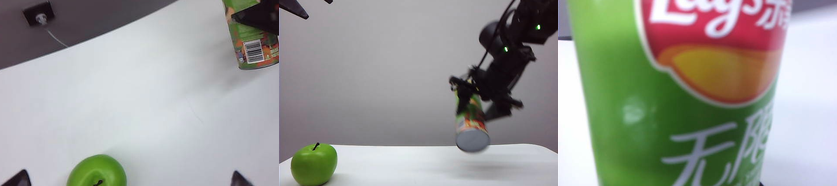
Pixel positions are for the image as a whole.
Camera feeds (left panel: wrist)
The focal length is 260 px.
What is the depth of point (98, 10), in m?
1.044
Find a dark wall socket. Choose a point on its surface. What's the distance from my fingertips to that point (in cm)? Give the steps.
Where the fingertips would meet: at (128, 180), depth ~ 9.5 cm
Dark wall socket: at (38, 12), depth ~ 87.6 cm
Ahead = object depth - fingertip depth = 87.6 - 9.5 = 78.1 cm
Right of the fingertips ~ -37.7 cm
Down from the fingertips ~ -25.1 cm
Straight-line distance = sqrt(ahead**2 + right**2 + down**2) = sqrt(78.1**2 + (-37.7)**2 + (-25.1)**2) = 90.3 cm
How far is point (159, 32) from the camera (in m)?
0.526
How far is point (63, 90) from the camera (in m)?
0.453
